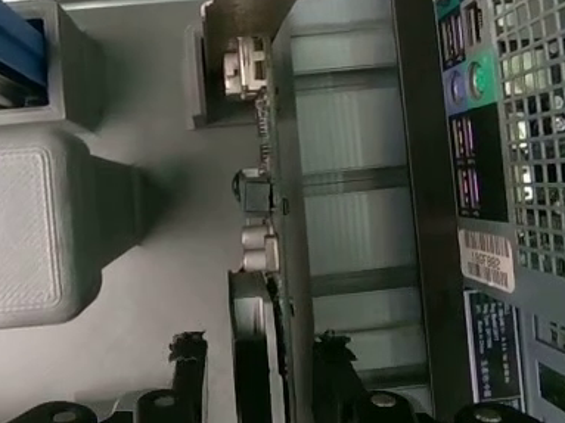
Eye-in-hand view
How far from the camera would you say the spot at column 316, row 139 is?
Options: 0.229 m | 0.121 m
0.229 m
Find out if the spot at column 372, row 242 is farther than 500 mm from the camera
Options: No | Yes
No
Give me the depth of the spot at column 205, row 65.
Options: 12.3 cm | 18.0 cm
18.0 cm
